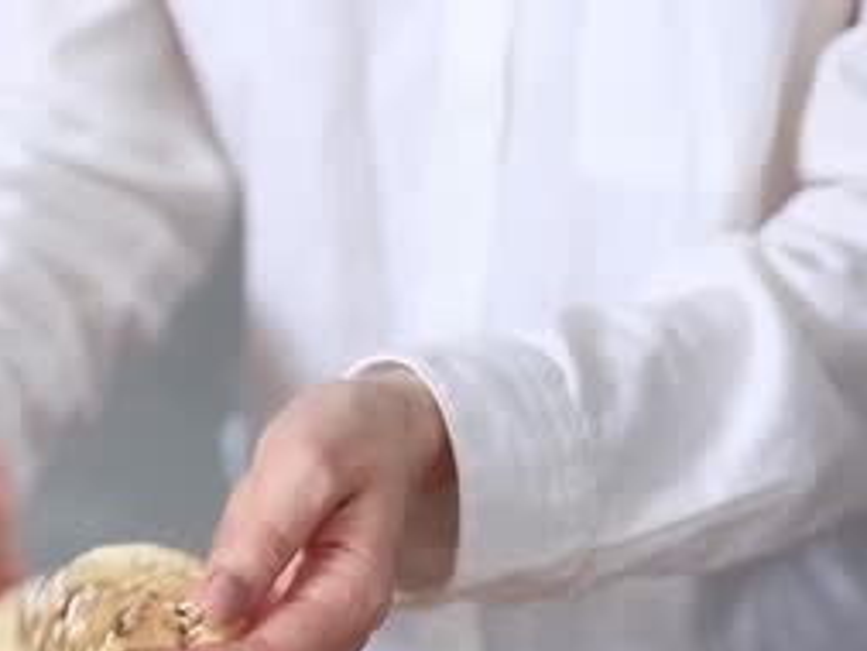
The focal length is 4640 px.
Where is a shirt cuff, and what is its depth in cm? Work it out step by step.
Position in the image: (508, 467)
Edges: (478, 340), (536, 597)
Apparent size = √((536 − 478)² + (597 − 340)²) = 263 px
Real size ≈ 9.4 cm
Depth = focal length × real size ÷ apparent size = 4640 × 9.4 ÷ 263 = 165.8 cm
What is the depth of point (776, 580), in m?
1.896
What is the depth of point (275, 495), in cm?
151.5
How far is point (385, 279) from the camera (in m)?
1.979
